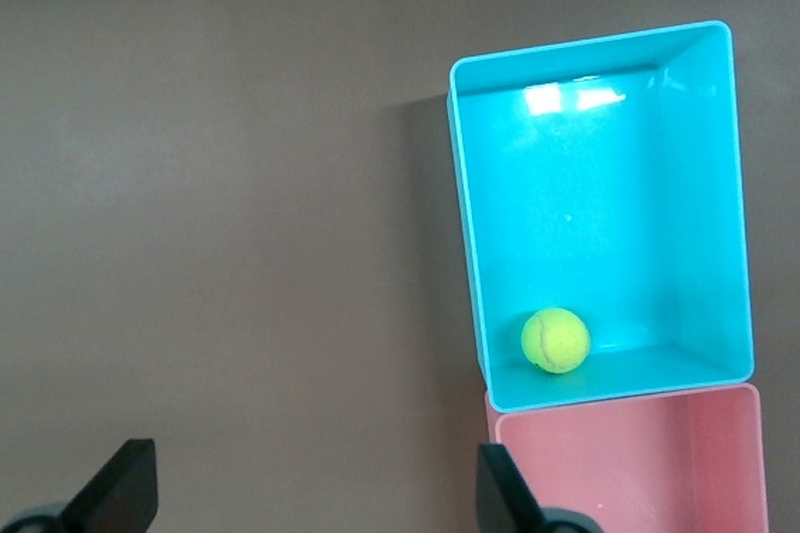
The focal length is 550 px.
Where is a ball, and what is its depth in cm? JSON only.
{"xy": [556, 341], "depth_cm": 53.6}
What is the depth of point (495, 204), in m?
0.578
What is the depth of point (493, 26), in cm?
55.9
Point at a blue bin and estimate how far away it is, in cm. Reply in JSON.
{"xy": [469, 219], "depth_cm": 48.3}
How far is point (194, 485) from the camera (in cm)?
62.1
